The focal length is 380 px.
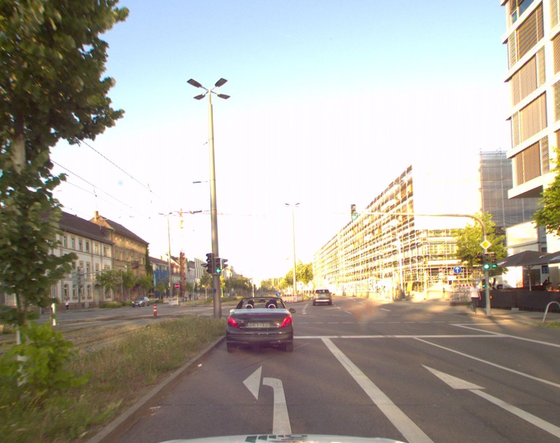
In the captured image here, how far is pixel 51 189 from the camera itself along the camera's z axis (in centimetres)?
483

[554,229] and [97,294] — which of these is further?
[97,294]

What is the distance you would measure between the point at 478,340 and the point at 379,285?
36931mm

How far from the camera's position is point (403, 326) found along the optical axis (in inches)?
595

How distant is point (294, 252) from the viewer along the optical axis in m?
48.7

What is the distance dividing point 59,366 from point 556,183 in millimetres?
15881

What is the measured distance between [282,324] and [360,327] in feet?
22.0

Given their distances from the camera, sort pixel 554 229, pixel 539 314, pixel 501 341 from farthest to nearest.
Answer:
pixel 539 314
pixel 554 229
pixel 501 341

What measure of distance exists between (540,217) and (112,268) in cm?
7261

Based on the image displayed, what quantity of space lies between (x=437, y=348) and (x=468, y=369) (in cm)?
259

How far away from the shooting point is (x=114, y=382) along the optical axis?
5.34 m

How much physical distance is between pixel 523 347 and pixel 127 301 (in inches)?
2740

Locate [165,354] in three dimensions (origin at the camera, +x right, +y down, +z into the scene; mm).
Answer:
(-2406, 2751, 7579)

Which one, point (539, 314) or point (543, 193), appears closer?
point (543, 193)

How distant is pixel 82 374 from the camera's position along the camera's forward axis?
4907 millimetres

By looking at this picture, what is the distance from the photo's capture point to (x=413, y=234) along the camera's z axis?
6593cm

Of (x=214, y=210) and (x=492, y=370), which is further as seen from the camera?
(x=214, y=210)

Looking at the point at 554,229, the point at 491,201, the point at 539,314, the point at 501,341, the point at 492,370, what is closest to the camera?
the point at 492,370

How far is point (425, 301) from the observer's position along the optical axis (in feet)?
122

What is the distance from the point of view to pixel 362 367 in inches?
276

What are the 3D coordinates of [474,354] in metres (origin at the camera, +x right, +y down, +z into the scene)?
(4.54, 3.05, 8.59)

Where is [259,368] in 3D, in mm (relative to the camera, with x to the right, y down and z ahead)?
(-405, 2808, 7027)

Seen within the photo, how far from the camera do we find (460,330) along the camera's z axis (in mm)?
13287
